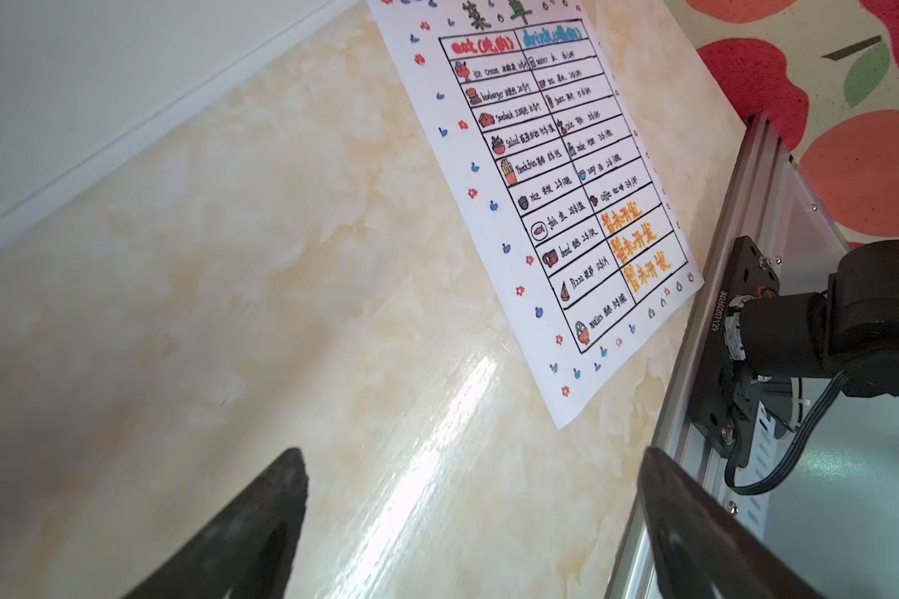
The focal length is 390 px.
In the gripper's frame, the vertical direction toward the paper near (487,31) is up.
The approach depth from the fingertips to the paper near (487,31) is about 25.3 centimeters.
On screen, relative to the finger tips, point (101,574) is lower.
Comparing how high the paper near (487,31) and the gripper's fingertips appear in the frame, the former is higher.
